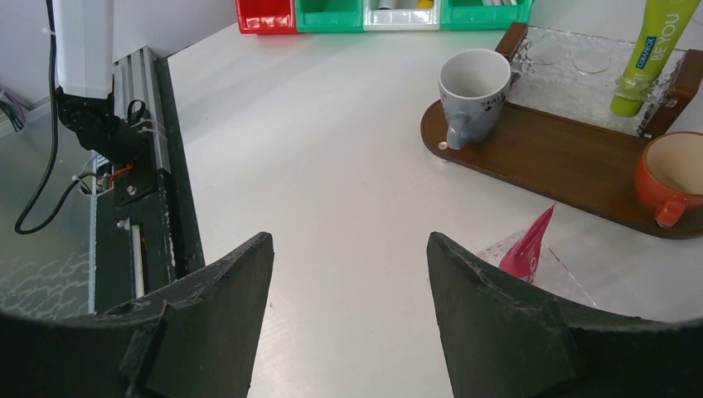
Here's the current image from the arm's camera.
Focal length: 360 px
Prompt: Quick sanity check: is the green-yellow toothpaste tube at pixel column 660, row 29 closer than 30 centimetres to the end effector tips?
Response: No

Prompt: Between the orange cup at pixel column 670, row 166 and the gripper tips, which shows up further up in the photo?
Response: The orange cup at pixel column 670, row 166

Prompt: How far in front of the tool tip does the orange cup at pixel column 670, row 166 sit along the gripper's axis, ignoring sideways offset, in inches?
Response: 5.3 inches

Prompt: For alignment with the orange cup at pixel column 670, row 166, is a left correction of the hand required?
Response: No

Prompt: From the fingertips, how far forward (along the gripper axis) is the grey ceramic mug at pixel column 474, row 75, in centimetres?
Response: 25.8 centimetres

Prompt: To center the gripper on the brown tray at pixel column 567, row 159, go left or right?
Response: Right

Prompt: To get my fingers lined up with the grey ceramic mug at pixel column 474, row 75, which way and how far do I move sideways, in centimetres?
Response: 12.9 centimetres to the right

